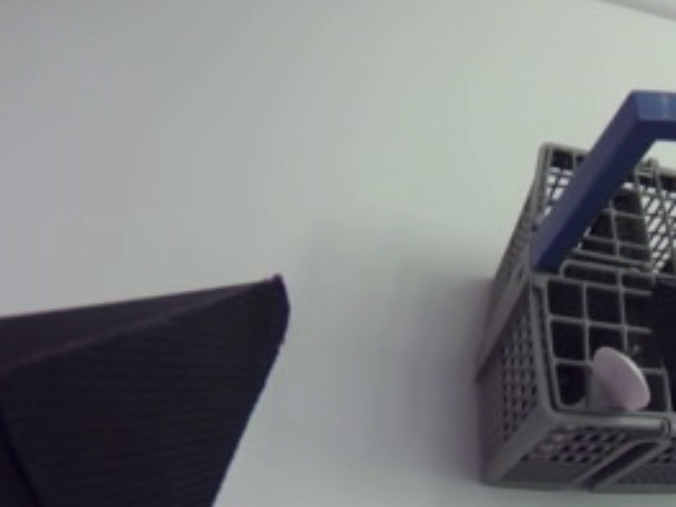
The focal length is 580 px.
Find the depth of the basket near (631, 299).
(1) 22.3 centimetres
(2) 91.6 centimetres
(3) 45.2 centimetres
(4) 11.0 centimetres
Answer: 1
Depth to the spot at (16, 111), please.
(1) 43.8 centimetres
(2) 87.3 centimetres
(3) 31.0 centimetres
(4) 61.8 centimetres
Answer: 1
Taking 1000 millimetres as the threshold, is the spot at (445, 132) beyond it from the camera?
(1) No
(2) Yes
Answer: 1
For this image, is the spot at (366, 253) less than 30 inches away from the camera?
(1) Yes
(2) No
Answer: 1
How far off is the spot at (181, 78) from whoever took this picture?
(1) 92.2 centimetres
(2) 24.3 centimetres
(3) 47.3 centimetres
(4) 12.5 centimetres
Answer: 3
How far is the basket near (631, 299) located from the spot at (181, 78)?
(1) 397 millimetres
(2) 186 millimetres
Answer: 1
